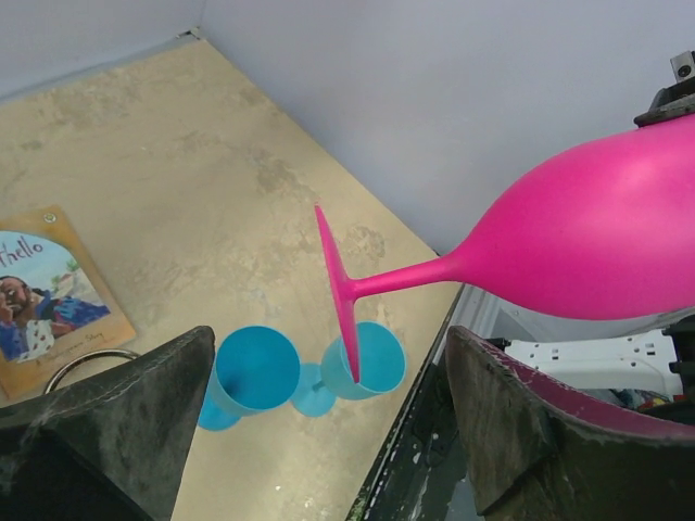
Query: Need to know if the spot at pixel column 475, row 269 is further from the camera than the spot at pixel column 80, row 296. Answer yes or no.
Result: no
Query: What depth would a depth sensor at the camera report for the spot at pixel column 496, row 361 (centimeters)?
Result: 10.7 cm
Query: Give me the range from the camera to the spot at pixel column 51, row 490. Measure in centimeters.
Result: 6.6 cm
Query: Measure how much further back the spot at pixel column 122, row 344 is relative to the spot at pixel column 192, row 390. Measure in centimeters.
Result: 36.7 cm
Query: Depth reading at the spot at pixel column 149, row 389 (centimeters)?
Result: 9.8 cm
